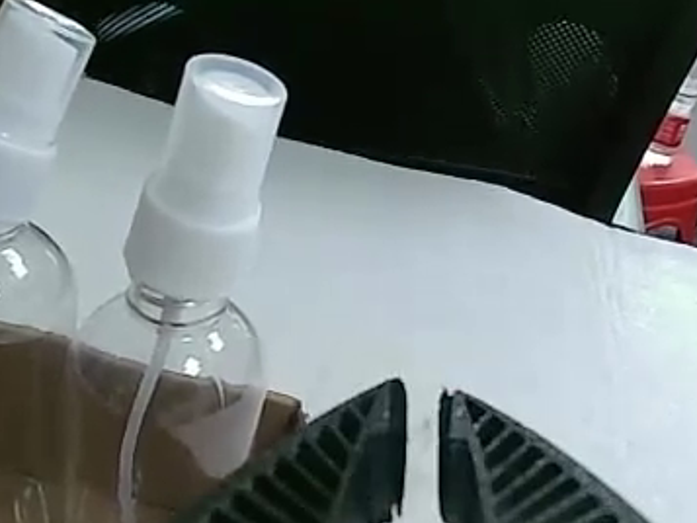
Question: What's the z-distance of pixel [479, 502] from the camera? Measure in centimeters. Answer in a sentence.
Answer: The z-distance from the camera to pixel [479, 502] is 11.1 cm.

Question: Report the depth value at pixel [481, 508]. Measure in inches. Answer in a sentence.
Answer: Along the camera's viewing axis, pixel [481, 508] is 4.3 in out.

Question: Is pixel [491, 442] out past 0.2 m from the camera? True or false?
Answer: False.

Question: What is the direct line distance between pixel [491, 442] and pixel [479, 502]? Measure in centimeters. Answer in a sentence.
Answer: Measured point to point, pixel [491, 442] and pixel [479, 502] are 1.6 cm apart.

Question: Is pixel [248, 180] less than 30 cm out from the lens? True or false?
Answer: True.

